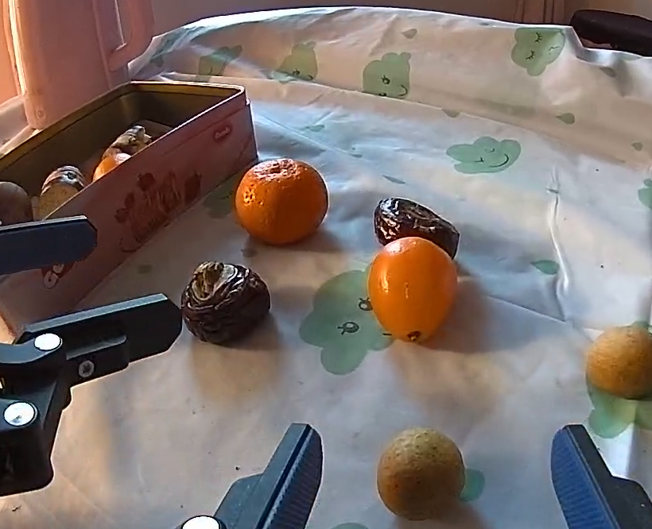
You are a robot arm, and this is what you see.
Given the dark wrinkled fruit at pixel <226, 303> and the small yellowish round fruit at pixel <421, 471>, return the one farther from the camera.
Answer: the dark wrinkled fruit
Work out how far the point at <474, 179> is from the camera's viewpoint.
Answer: around 270 mm
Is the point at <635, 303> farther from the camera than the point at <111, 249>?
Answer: no
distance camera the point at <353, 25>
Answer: around 415 mm
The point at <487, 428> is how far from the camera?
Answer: around 149 mm
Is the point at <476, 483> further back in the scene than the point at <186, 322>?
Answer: no
